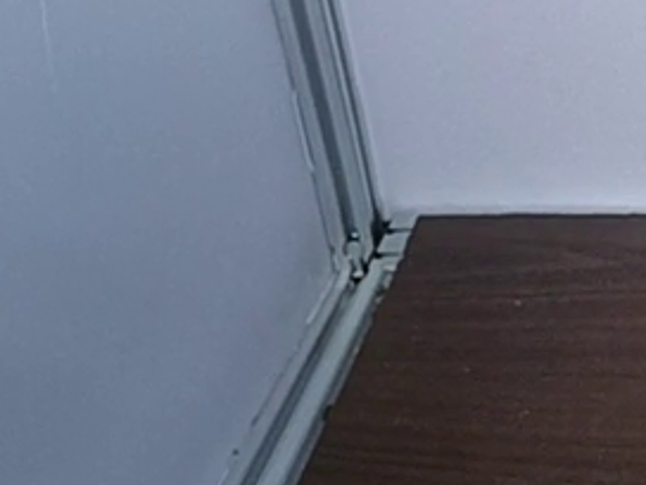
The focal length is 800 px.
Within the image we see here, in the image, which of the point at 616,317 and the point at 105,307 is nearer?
the point at 105,307

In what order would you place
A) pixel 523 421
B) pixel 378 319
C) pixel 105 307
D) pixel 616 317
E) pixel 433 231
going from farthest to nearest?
pixel 433 231 > pixel 378 319 > pixel 616 317 > pixel 523 421 > pixel 105 307

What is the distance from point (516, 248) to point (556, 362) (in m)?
0.107

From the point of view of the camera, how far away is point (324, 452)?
1.069 ft

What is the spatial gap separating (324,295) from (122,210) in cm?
18.7

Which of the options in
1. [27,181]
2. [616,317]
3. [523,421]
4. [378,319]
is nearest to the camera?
[27,181]

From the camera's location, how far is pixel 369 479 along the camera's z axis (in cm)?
30.7

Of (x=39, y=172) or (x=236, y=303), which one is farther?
(x=236, y=303)

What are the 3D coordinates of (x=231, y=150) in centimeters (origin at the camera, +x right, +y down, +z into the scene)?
(-4.5, -4.6, 39.6)

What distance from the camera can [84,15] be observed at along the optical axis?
0.289 m

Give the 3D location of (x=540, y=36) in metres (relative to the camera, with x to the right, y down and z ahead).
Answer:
(0.127, -0.121, 0.447)

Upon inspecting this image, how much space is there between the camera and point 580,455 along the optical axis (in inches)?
11.54

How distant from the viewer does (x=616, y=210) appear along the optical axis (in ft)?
1.578

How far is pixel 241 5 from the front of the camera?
41.5 cm

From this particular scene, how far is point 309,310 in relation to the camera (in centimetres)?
46.2

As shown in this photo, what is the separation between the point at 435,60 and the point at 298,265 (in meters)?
0.150

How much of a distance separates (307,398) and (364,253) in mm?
157

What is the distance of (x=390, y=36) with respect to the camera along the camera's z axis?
1.565 feet

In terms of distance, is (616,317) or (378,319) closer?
(616,317)

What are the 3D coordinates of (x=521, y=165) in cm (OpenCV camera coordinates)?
(12.4, -4.9, 49.0)

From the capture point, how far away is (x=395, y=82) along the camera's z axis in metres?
0.491

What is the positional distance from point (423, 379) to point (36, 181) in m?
0.191

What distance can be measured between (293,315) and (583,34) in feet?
0.765
